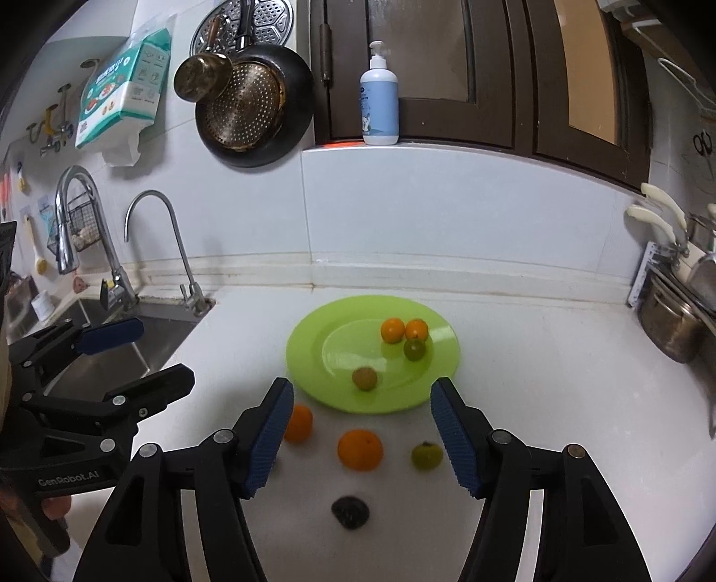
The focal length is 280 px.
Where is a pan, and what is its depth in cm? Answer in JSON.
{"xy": [255, 112], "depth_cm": 31.2}
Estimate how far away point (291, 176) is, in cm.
40.9
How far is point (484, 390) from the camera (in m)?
0.29
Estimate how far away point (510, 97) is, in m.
0.33
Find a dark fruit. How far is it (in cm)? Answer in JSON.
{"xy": [350, 511], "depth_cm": 17.0}
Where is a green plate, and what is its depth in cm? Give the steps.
Location: (313, 354)
Edges: (285, 354), (459, 354)
Span in the image = 459 - 285 = 174 px
True span: about 21.4 cm
Depth = focal length * true span / span in the image = 280 * 21.4 / 174 = 34.4 cm
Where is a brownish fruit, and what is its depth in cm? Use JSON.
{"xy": [365, 378], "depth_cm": 28.8}
